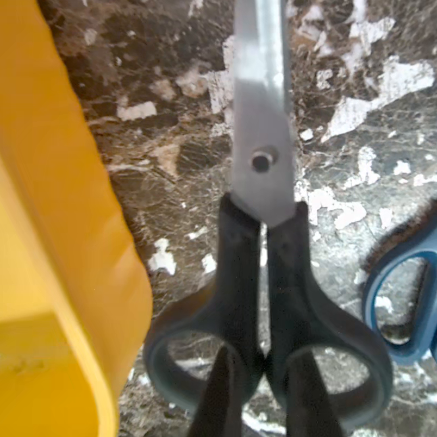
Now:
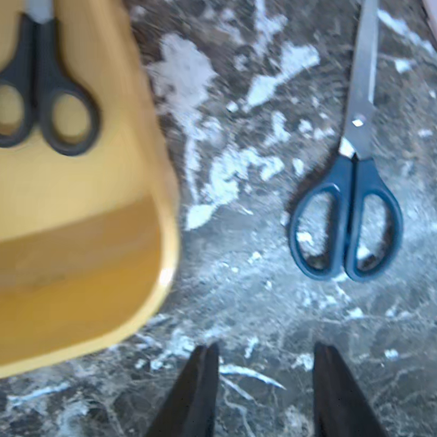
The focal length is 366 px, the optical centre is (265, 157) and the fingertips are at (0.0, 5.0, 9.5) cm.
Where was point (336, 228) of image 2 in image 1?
[429, 301]
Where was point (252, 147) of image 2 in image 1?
[327, 187]
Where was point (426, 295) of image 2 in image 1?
out of view
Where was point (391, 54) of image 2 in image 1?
out of view
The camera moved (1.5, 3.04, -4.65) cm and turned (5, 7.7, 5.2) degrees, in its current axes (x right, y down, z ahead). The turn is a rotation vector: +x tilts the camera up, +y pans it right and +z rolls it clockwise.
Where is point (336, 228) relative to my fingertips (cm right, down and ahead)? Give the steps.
Match in image 1: (429, 301)
Lens distortion: small
Corrected for the turn = (429, 301) rotated by (-5, -7.7, -5.2) degrees = (391, 317)
Shift in y = 317 - 228 = 89 px
Pixels from centre = 317 - 157 = 160 px
Depth = (focal length × move down - pixels from centre × move ahead) / shift = (366 × 3.04 - 160 × (-4.65)) / 89 = (1112.64 - (-744)) / 89 = 1856.64 / 89 = 20.9 cm
Right of the camera ≈ 4.0 cm
Down from the camera ≈ 3.8 cm
Offset = (right, down, depth) - fingertips = (4.0, 3.8, 20.9) - (0.0, 5.0, 9.5) = (4.0, -1.2, 11.4) cm
Is that point where the fingertips would close? no
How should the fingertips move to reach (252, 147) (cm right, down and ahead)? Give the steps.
Match in image 1: (327, 187)
Lens distortion: small
Corrected for the turn = (327, 187) rotated by (-5, -7.7, -5.2) degrees = (282, 215)
Shift in y = 215 - 147 = 68 px
Pixels from centre = 215 - 157 = 58 px
Depth = (focal length × move down - pixels from centre × move ahead) / shift = (366 × 3.04 - 58 × (-4.65)) / 68 = (1112.64 - (-269.7)) / 68 = 1382.34 / 68 = 20.3 cm
Right of the camera = (x - centre x) × depth / focal length = (252 - 265) × 20.3 / 366 = -0.7 cm
Down from the camera = (y - centre y) × depth / focal length = (147 - 157) × 20.3 / 366 = -0.6 cm
Offset = (right, down, depth) - fingertips = (-0.7, -0.6, 20.3) - (0.0, 5.0, 9.5) = (-0.7, -5.6, 10.8) cm
Is that point where the fingertips would close? no
